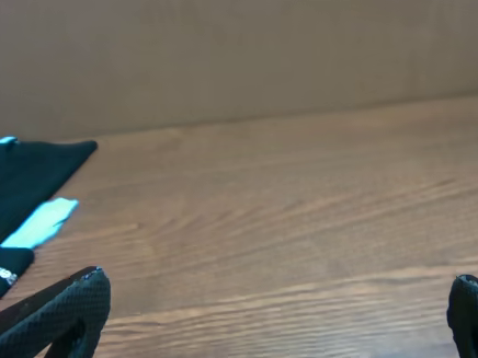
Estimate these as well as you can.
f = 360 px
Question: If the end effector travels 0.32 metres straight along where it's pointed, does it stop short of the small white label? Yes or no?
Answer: no

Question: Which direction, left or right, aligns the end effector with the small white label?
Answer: Hmm, left.

